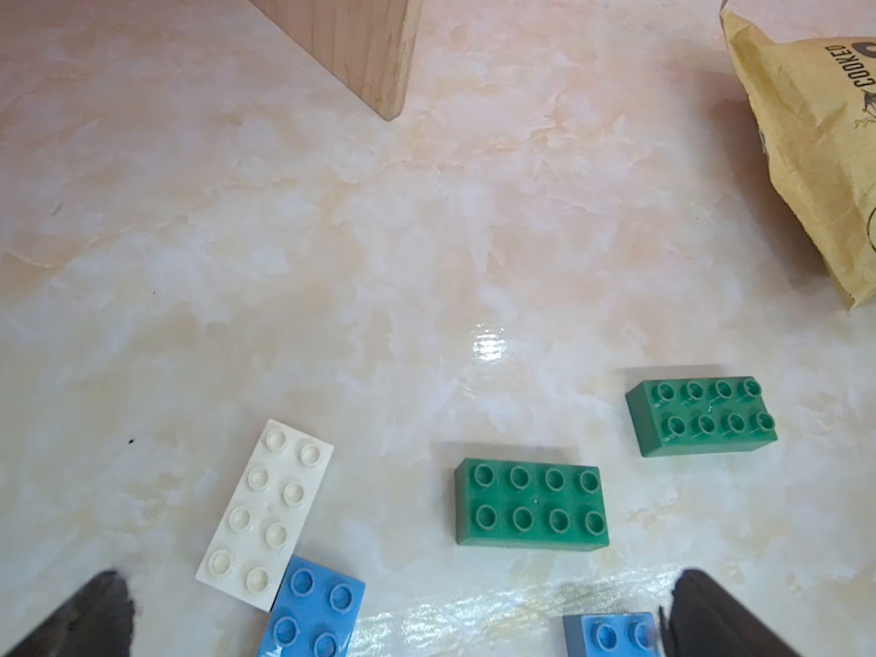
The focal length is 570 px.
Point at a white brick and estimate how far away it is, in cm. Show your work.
Location: (265, 515)
Opposite edges: (230, 497), (302, 529)
Apparent size = √((302 - 230)² + (529 - 497)²) = 79 px
Real size ≈ 3.2 cm
Distance = focal length · real size / apparent size = 570 · 3.2 / 79 = 23.1 cm
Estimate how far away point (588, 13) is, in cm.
46.4
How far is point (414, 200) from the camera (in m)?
0.34
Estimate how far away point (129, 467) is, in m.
0.25
